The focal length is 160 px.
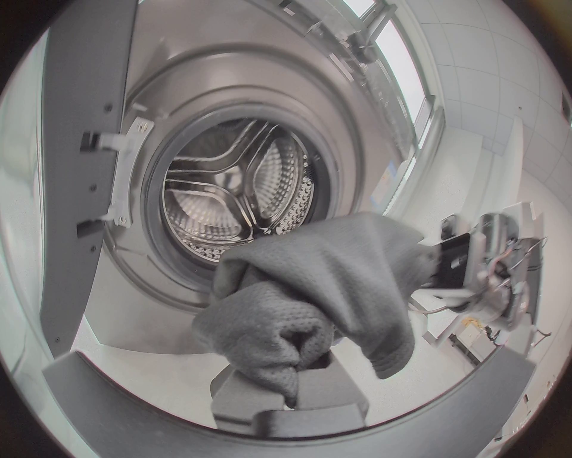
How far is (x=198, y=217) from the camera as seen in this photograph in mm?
461

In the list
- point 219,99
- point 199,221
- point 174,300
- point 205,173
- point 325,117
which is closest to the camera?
point 219,99

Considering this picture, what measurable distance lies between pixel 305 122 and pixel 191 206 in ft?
1.37

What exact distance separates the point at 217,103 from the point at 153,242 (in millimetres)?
199

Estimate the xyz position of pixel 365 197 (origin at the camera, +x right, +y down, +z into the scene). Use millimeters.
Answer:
(185, -73, 332)

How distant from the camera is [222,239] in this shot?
52.4 centimetres

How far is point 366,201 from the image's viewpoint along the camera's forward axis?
13.41 inches

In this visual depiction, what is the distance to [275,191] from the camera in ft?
1.87

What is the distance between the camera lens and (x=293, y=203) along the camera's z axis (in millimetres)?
579

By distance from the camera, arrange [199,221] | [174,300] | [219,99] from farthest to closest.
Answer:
1. [199,221]
2. [174,300]
3. [219,99]

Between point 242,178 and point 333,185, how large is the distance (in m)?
0.31

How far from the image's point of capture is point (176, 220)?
0.41 metres

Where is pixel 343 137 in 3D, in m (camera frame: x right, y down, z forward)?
(0.100, -0.158, 0.235)

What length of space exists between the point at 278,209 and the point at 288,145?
9.53 inches

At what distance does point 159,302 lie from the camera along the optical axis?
213 millimetres

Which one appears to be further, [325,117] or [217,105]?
[325,117]

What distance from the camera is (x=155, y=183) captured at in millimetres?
145

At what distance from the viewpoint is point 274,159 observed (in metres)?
0.51

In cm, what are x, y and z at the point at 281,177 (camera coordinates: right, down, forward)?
(-1.6, -18.9, 55.4)

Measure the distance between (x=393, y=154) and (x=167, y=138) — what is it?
0.44 metres

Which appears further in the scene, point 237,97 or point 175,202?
point 175,202

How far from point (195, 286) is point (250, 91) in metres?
0.31

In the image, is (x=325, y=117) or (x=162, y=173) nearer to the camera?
(x=162, y=173)
